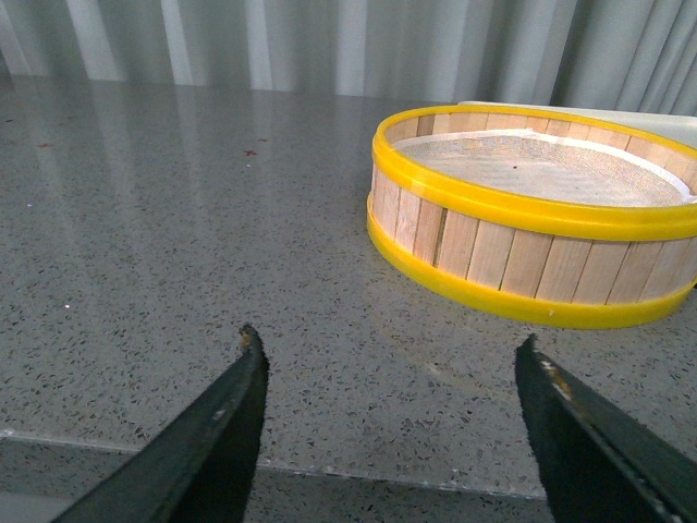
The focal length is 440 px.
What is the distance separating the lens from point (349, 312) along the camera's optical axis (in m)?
0.233

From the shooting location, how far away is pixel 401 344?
0.698ft

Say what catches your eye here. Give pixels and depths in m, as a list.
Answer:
- grey speckled desk (163,218): 0.319 m
- wooden steamer basket (523,262): 0.217 m

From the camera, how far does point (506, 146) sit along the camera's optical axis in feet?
1.269

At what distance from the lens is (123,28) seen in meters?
0.737

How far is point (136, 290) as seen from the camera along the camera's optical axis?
0.792 ft

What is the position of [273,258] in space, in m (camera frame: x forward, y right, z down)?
(0.277, -0.047, -0.006)

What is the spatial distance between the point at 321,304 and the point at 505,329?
9.8 cm

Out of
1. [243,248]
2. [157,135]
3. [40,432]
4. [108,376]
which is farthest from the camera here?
[157,135]

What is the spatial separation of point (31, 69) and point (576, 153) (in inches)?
36.04

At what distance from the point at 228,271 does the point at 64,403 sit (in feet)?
0.360

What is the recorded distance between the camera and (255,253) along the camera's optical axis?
28.1 cm

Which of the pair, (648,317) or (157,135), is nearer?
(648,317)

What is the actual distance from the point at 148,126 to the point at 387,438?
1.694ft

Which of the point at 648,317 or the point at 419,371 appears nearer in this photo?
the point at 419,371

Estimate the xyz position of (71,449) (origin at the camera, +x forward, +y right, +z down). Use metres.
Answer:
(0.160, -0.103, 0.067)

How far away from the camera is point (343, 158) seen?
461mm

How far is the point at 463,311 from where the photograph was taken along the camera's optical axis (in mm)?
238
